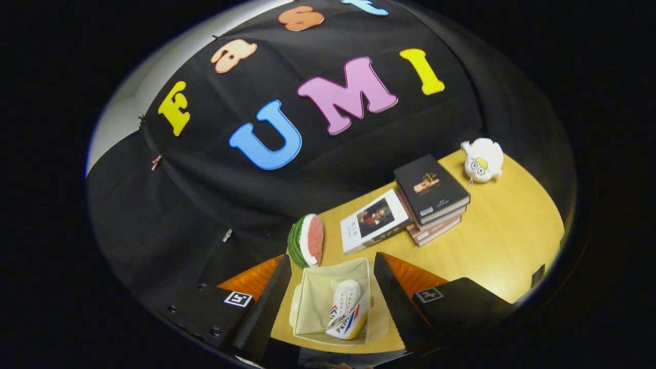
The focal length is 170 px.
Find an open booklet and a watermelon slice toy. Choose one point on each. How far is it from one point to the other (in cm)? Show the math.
Open booklet: at (373, 220), depth ≈ 58.6 cm
Watermelon slice toy: at (306, 241), depth ≈ 61.8 cm
Gap across the image ≈ 26.6 cm
Depth gap = 61.8 - 58.6 = 3.2 cm
Total distance = √(gap across the image² + depth gap²) = √(26.6² + 3.2²) = 26.8 cm
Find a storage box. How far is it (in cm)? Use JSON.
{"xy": [312, 300], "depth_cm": 38.3}
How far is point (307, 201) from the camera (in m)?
0.949
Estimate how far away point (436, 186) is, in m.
0.457
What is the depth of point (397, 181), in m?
0.596
